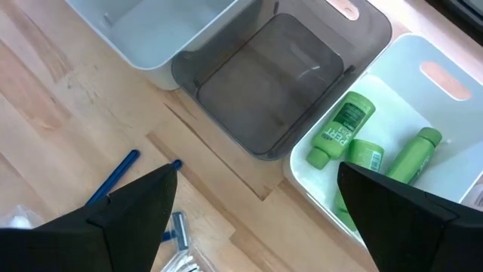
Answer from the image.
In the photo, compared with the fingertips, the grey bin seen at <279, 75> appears higher.
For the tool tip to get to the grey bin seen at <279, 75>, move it 2 inches to the right, 1 inch up and 9 inches forward.
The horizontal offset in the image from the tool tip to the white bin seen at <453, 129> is 9 inches to the right.
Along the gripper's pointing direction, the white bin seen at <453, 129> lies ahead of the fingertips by 7 inches.
